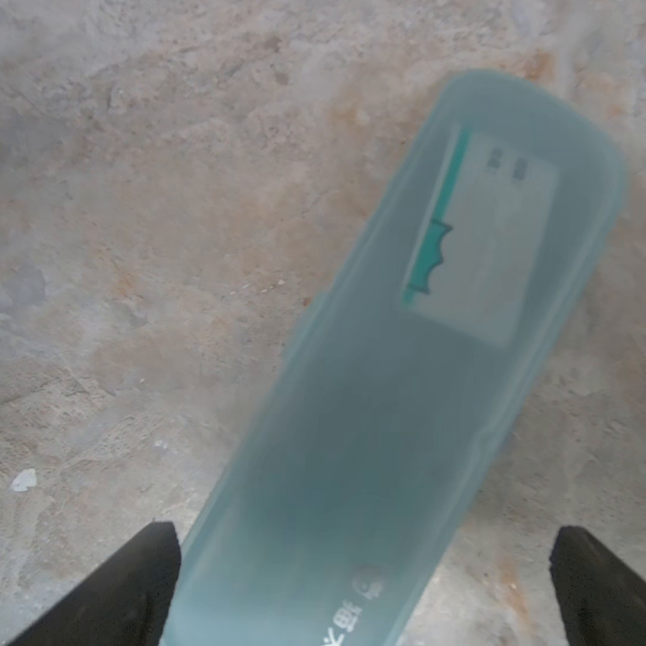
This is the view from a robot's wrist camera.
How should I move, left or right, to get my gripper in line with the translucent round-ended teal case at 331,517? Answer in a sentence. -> Relative to the gripper, the translucent round-ended teal case at 331,517 is on the left.
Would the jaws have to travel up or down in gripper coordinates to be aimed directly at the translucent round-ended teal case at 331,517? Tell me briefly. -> Move down.
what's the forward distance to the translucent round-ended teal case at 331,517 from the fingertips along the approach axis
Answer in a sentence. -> To be level with the translucent round-ended teal case at 331,517, the gripper must still advance 2.5 cm.
